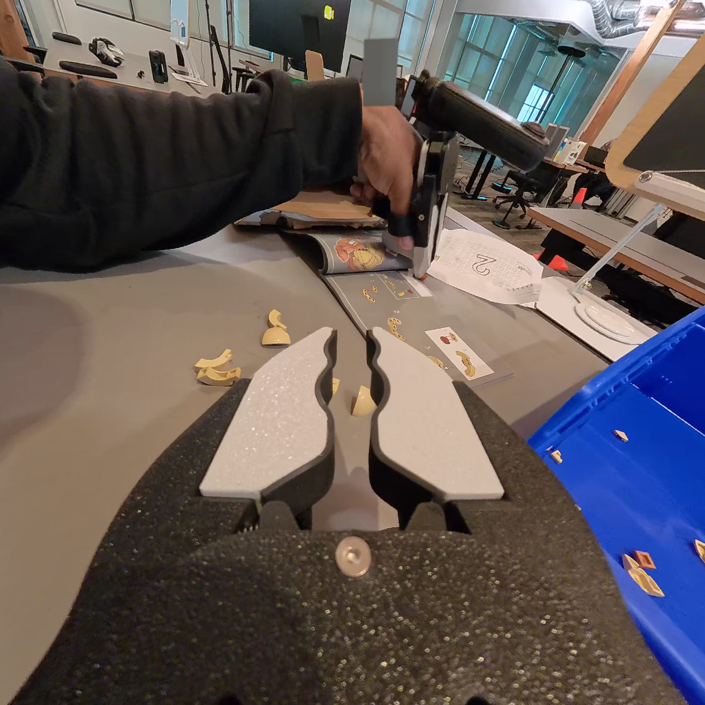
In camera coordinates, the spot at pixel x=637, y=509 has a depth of 204mm.
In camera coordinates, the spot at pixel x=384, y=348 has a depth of 111mm.
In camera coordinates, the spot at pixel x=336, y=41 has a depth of 4680mm.
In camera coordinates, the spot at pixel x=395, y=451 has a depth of 72mm.
